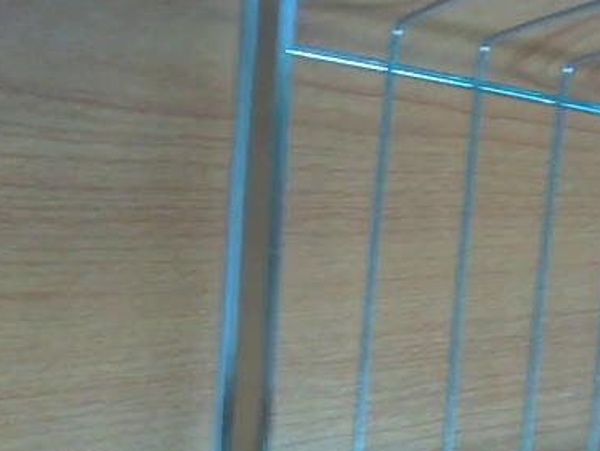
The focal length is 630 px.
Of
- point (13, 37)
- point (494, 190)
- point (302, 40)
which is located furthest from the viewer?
point (494, 190)

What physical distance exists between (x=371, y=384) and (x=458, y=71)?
110 millimetres

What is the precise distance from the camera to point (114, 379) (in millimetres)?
177

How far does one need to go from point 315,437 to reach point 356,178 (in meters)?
0.084

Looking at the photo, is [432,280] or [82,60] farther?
[432,280]

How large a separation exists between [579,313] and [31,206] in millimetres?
194

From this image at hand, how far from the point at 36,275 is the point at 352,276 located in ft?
0.308

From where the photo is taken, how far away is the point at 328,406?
7.84 inches

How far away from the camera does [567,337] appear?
23.3cm

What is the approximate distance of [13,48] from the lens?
0.170 metres

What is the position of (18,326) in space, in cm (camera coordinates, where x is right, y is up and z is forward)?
(-7.6, -2.7, 16.9)

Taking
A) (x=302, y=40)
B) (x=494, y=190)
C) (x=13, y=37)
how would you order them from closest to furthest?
(x=13, y=37) → (x=302, y=40) → (x=494, y=190)

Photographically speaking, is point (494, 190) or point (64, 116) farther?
point (494, 190)

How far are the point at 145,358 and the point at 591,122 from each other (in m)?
0.183

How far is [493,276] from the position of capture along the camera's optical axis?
221mm

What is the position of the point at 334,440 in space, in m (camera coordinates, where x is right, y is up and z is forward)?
(0.011, -0.070, 0.200)

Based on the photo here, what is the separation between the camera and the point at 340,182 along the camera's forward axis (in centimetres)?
20.1

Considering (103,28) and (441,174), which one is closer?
(103,28)

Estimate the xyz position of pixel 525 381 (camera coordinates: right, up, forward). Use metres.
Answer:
(0.083, -0.058, 0.226)

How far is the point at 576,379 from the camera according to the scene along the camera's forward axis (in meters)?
0.235

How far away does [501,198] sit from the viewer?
22.3 cm

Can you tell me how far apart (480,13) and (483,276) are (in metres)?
0.091

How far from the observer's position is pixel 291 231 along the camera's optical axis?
0.196 meters
